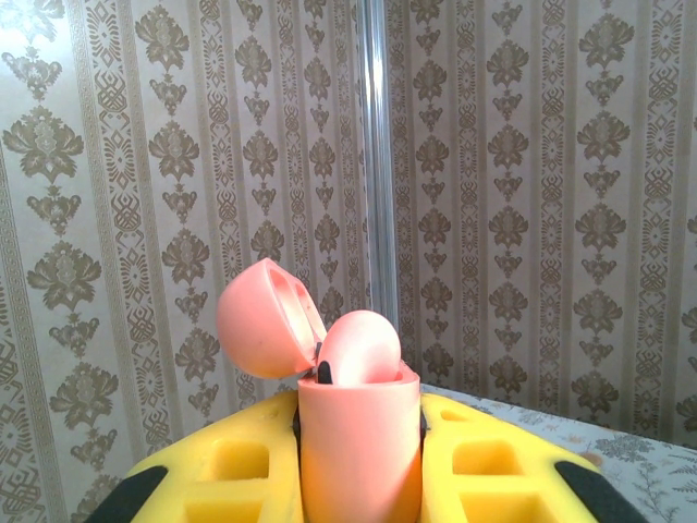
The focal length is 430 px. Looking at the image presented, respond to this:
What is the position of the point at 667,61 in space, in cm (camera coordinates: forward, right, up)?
(57.2, 42.9, 27.3)

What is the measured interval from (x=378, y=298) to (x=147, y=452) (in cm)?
51.2

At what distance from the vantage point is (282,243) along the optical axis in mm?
694

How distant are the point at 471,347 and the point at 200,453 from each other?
0.80m

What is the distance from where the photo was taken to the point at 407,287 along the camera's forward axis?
88.1 centimetres

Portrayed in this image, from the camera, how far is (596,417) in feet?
2.27

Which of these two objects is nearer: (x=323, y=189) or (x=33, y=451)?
(x=33, y=451)

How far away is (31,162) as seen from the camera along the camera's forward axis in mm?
419

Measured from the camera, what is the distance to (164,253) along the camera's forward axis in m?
0.54

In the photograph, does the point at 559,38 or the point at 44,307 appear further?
the point at 559,38

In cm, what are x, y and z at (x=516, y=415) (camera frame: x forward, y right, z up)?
(67.0, 26.1, -24.4)

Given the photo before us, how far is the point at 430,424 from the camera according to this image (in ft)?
0.24

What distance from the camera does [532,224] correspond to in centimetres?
70.9

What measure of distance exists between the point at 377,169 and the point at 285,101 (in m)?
0.24

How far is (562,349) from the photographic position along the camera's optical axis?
70.9 centimetres

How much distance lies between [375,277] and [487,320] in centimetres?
24.2

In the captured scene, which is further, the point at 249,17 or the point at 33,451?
the point at 249,17

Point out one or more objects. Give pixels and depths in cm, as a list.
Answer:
- pink charging case [359, 435]: 6.5 cm
